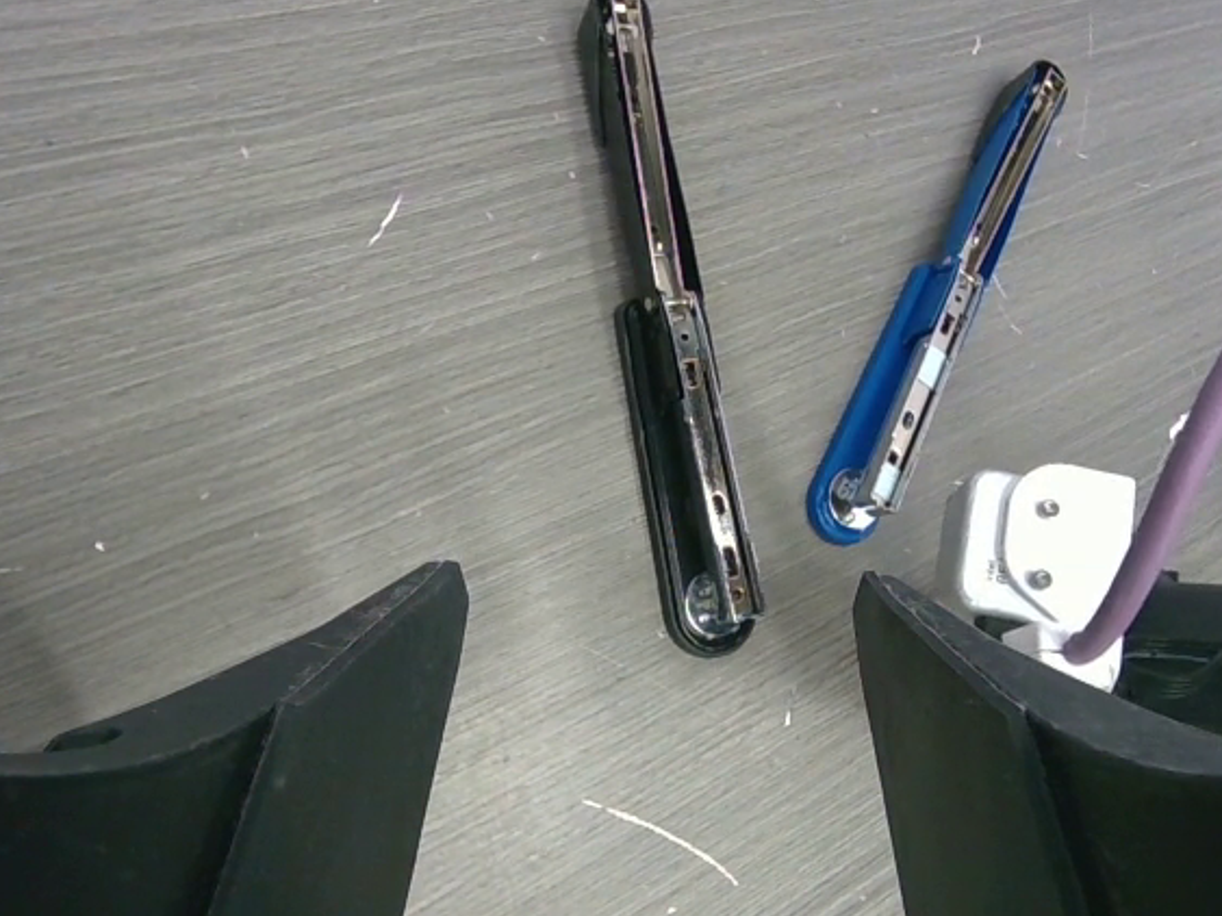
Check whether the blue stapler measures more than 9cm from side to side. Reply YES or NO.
NO
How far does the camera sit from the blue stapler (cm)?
38.8cm
